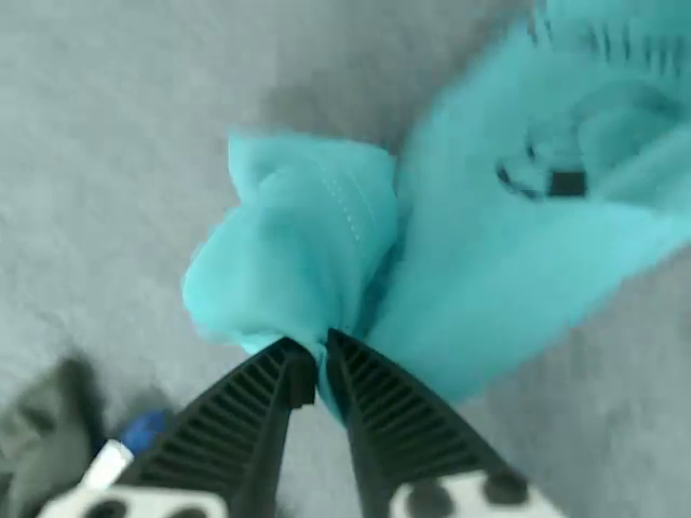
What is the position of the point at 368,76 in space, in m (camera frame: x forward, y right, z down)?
(0.260, 0.013, -0.098)

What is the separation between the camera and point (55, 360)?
11.54 inches

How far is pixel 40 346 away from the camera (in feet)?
0.966

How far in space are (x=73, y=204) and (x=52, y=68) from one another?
0.270 ft

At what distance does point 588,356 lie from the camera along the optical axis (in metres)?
0.247

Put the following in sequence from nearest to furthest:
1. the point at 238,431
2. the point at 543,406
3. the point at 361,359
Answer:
the point at 238,431 < the point at 361,359 < the point at 543,406

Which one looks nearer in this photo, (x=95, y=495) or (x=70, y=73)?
(x=95, y=495)

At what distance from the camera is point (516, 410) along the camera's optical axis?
0.832ft

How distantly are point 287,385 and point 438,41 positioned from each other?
21.0cm

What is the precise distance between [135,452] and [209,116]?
0.608 feet

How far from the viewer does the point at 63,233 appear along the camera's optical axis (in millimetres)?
290

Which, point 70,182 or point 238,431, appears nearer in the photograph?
point 238,431

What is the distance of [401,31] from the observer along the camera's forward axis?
0.257m

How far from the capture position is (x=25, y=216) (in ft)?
0.963

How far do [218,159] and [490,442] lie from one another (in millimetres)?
213

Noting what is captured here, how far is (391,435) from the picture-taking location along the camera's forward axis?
0.092 metres

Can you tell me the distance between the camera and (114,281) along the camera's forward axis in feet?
0.937

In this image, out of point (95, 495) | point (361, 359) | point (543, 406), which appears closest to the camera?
point (95, 495)

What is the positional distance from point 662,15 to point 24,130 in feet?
1.142

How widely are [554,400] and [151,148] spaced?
0.258 metres

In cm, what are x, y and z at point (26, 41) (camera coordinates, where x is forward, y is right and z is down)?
(29.3, -19.2, -13.2)

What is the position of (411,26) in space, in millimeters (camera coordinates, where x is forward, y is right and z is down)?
(257, 35, -123)
